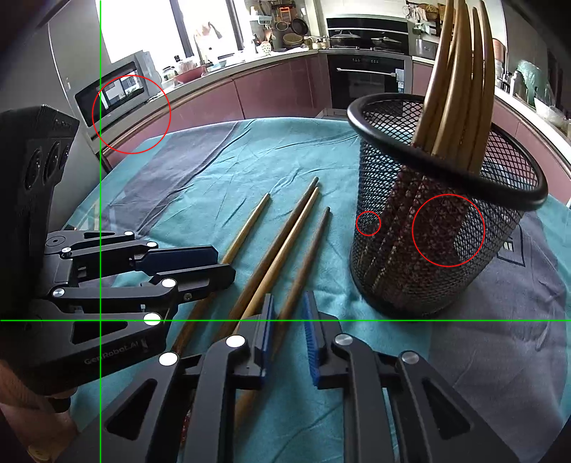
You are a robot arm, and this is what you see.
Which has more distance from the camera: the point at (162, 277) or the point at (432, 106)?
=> The point at (162, 277)
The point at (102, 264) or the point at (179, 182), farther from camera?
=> The point at (179, 182)
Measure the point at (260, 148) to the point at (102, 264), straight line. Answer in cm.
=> 21.1 cm
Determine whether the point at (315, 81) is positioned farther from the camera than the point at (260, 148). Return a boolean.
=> True
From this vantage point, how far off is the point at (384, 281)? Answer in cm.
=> 10.0 cm
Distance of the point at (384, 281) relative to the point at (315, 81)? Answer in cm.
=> 223.2 cm
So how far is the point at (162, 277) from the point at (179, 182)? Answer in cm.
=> 17.4 cm
